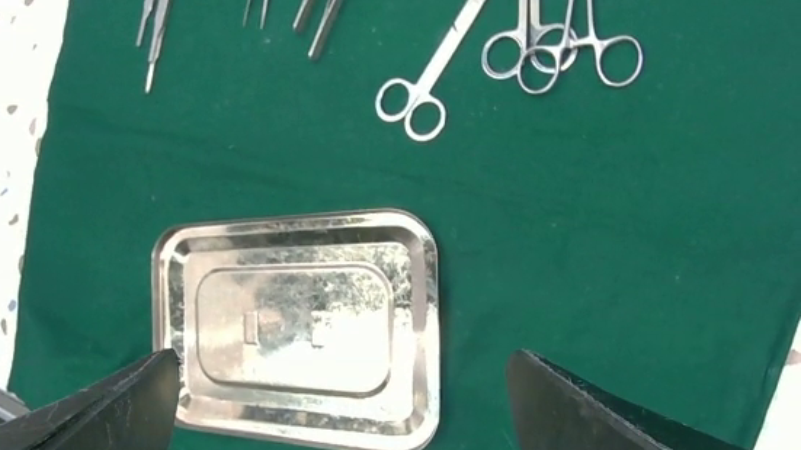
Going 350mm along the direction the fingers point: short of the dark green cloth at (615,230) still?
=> no
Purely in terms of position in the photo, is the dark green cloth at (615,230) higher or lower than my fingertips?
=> higher
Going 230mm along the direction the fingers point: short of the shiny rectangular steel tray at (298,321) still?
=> no
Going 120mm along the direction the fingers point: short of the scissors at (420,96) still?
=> yes
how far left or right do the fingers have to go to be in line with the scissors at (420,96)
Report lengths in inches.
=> 2.0in to the right
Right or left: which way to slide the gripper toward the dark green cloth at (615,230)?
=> right
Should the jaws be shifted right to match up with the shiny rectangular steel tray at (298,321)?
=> no
